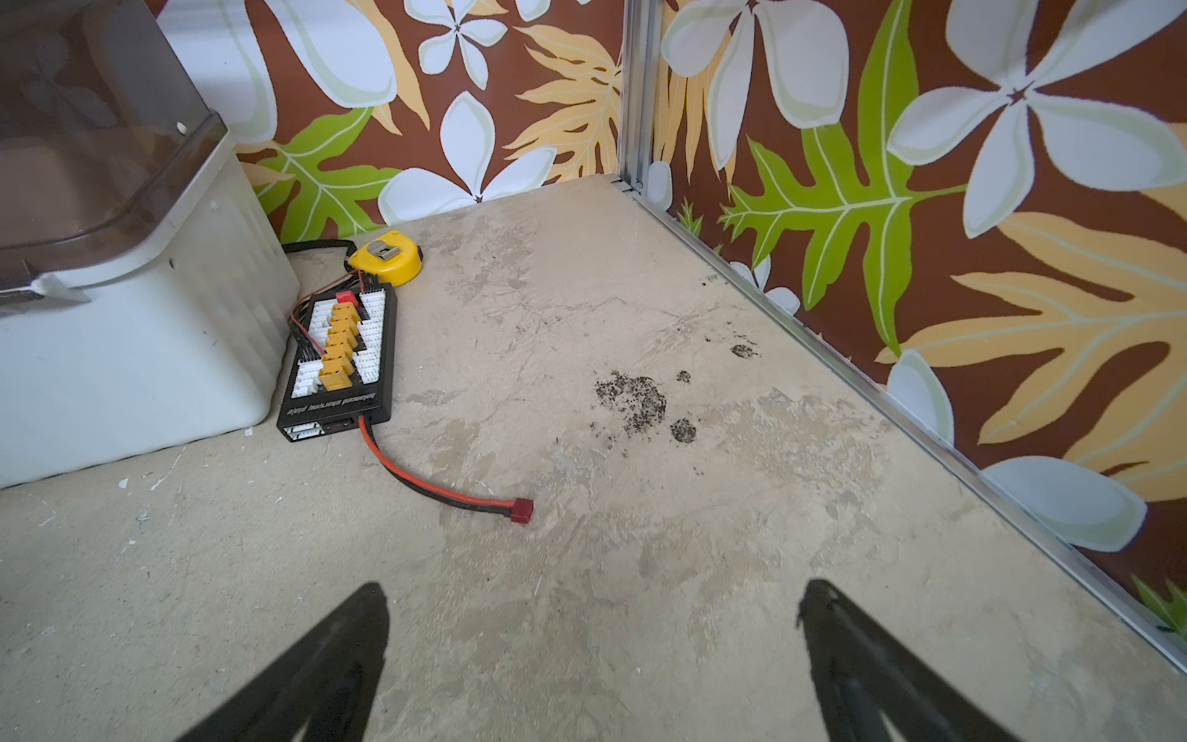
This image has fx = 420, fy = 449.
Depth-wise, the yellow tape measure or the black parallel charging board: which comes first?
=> That would be the black parallel charging board.
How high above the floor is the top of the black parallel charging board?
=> It reaches 19 mm.
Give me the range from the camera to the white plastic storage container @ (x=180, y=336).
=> Depth: 230 mm.
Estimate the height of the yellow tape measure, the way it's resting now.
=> It's 26 mm tall.
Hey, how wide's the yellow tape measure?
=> About 55 mm.
